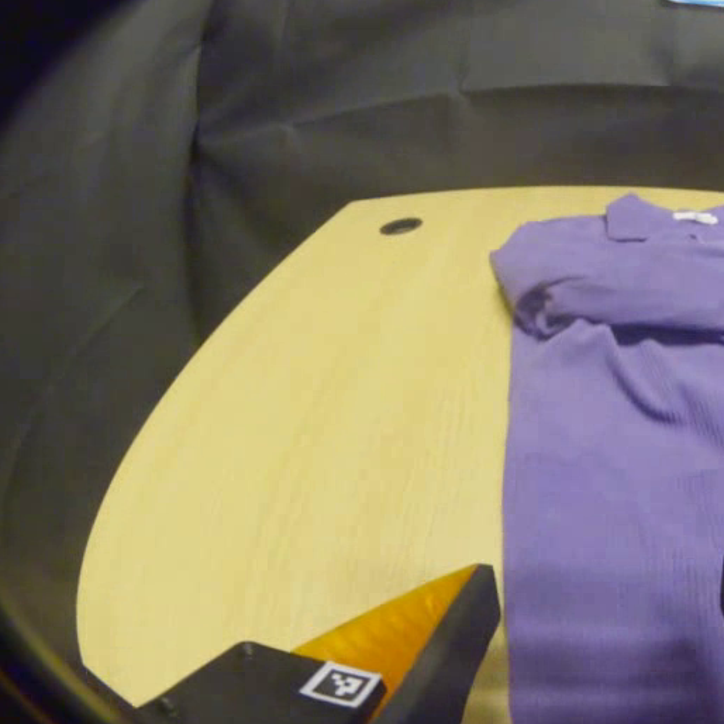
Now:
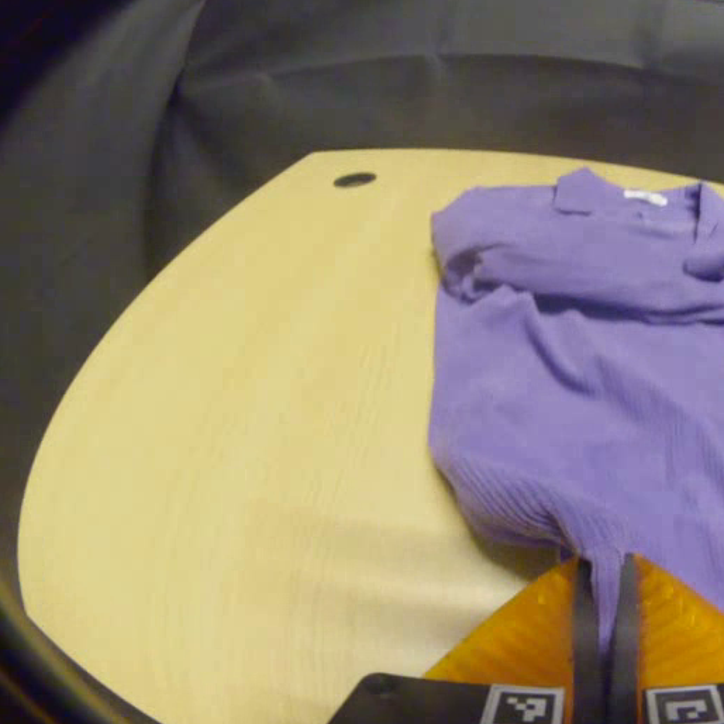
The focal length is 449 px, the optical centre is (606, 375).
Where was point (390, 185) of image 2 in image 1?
[438, 228]
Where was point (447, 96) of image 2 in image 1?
[477, 134]
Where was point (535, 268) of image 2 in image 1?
[607, 298]
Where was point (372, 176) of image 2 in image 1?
[417, 221]
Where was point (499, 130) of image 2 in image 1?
[535, 164]
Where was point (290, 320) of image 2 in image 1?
[356, 369]
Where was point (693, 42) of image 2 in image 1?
[709, 54]
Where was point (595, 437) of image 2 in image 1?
[695, 464]
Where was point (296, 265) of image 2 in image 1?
[353, 313]
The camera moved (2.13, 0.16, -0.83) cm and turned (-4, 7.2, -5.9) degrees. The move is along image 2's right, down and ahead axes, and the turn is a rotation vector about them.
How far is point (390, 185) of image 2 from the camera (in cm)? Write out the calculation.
Match in image 1: (438, 228)
Lens distortion: too large to triangulate
Depth by eye ~ 51.1 cm
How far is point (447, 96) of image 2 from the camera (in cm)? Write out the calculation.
Match in image 1: (477, 134)
Lens distortion: too large to triangulate
Depth by eye ~ 56.3 cm
